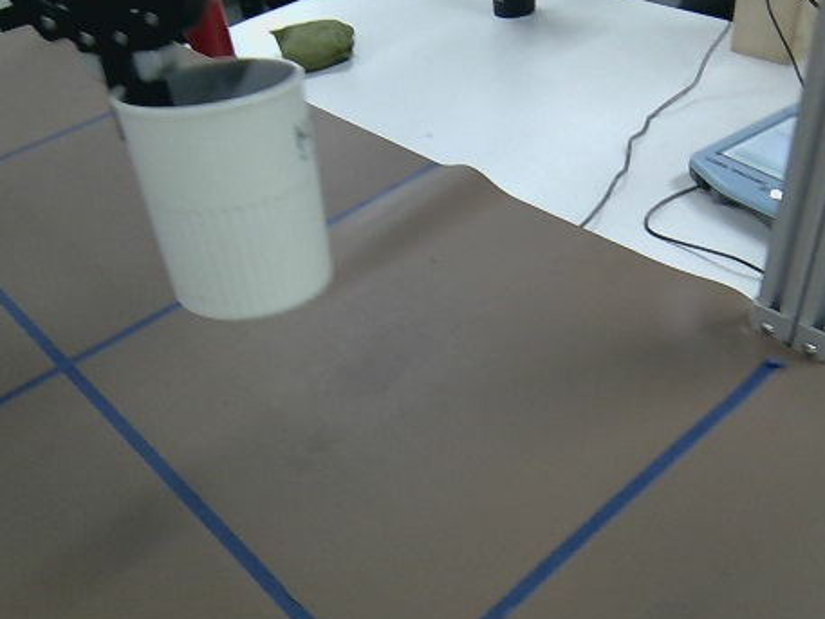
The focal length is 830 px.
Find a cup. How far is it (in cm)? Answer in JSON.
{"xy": [222, 156], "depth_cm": 37.0}
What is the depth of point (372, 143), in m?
0.866
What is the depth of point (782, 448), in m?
0.524
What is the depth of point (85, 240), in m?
0.787
